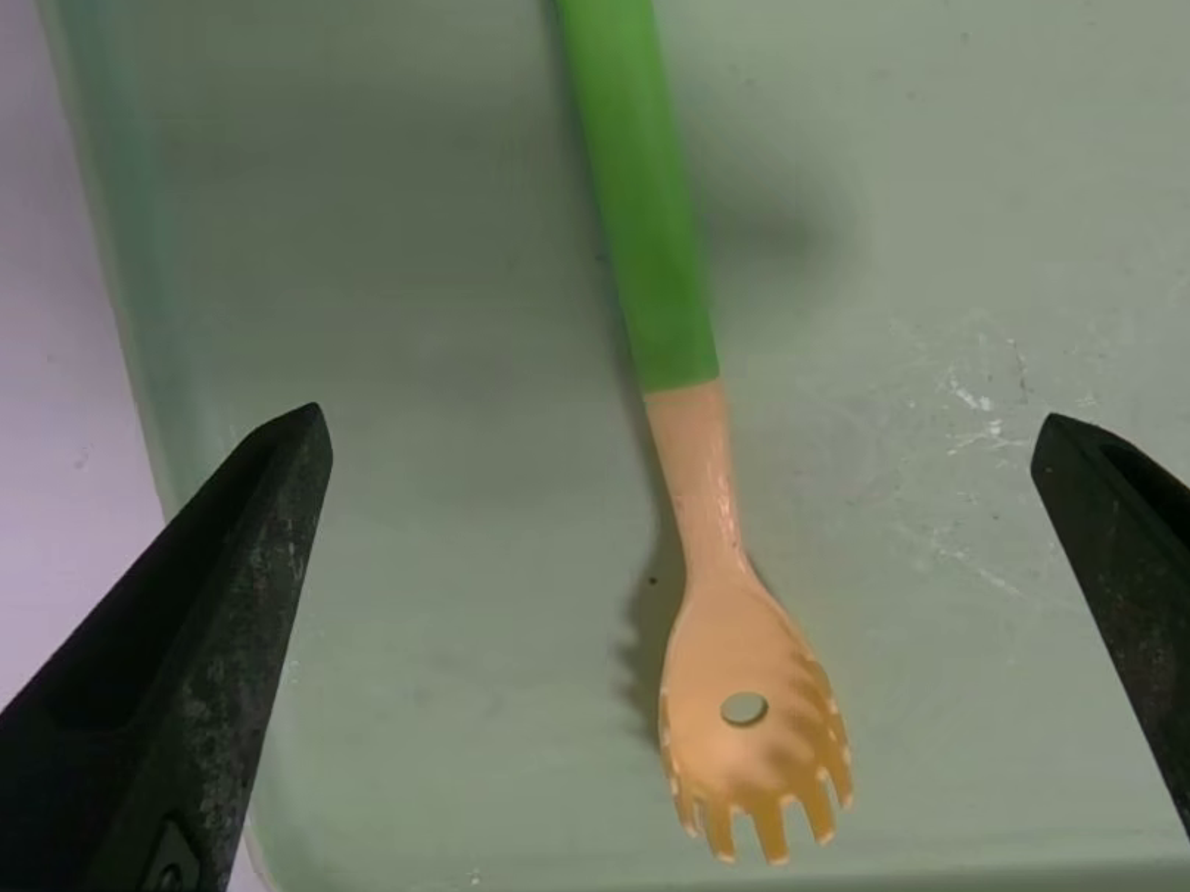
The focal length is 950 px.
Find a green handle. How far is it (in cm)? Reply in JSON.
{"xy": [616, 72], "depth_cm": 14.6}
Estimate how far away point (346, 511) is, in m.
0.18
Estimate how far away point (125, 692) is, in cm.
7.7
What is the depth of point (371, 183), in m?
0.16
